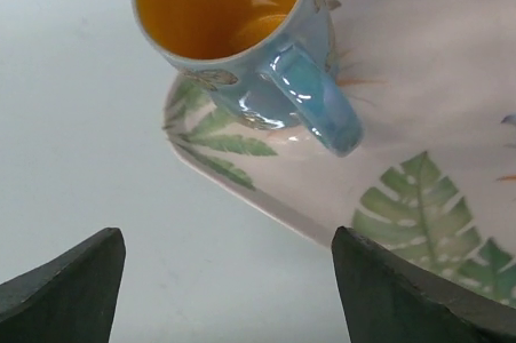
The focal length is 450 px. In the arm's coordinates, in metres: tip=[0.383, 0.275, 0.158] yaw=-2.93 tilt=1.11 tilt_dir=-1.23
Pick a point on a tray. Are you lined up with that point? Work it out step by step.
Tray: pixel (462, 10)
Going straight down, the gripper lands at: (287, 257)
Gap right in the picture ≈ 0.114 m
Gap up in the picture ≈ 0.145 m
Picture right, in the arm's axes = (cos(yaw), sin(yaw)) = (cos(-2.93), sin(-2.93)) = (-0.978, -0.210)
Picture up, in the arm's axes = (-sin(yaw), cos(yaw)) = (0.210, -0.978)
Move = gap right × picture right + gap up × picture up = 0.114 × (-0.978, -0.210) + 0.145 × (0.210, -0.978) = (-0.081, -0.166) m
Target = tip + move = (0.383, 0.275) + (-0.081, -0.166) = (0.302, 0.109) m
Distance to move = √((-0.081)² + (-0.166)²) = 0.185 m
Lined up (within 0.02 m)? 0.185 ≥ 0.02, so no
